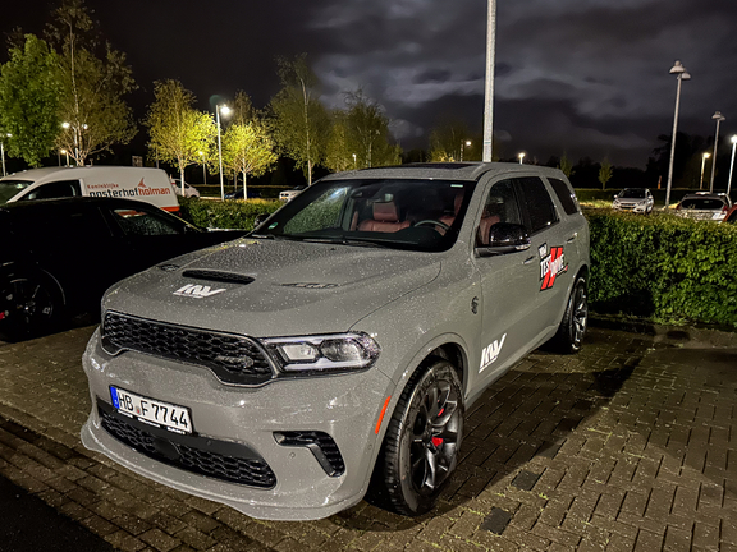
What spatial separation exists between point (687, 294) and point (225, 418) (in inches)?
260

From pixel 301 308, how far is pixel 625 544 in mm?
2028

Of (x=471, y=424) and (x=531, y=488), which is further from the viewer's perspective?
(x=471, y=424)

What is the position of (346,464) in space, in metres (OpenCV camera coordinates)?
(-0.10, 0.84, 2.44)

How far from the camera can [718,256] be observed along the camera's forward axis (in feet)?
21.8

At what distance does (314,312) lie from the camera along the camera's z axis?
253cm

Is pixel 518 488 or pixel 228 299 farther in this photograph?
pixel 518 488

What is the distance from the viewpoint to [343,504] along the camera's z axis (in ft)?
8.03

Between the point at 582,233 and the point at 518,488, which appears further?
the point at 582,233

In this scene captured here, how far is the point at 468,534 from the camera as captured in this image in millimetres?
2859

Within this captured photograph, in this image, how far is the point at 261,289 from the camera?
278 centimetres

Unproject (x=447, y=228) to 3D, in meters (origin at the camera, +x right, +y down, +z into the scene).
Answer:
(0.52, -0.32, 3.62)

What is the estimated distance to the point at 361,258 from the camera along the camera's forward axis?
3272 mm

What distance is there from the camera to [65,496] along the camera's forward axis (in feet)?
10.7

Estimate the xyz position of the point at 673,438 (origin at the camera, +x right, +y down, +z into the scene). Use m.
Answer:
(2.20, 1.18, 3.95)

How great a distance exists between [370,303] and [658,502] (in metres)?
2.09

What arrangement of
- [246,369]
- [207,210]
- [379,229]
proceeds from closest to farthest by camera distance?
[246,369] → [379,229] → [207,210]

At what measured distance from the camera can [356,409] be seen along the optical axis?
2.43m

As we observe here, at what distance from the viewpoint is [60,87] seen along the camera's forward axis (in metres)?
26.7

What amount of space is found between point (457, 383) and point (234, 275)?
1.39 m

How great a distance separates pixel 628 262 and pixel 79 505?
6.77 meters

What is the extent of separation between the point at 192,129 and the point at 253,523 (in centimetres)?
3769

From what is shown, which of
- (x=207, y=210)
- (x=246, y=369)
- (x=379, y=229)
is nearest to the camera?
(x=246, y=369)
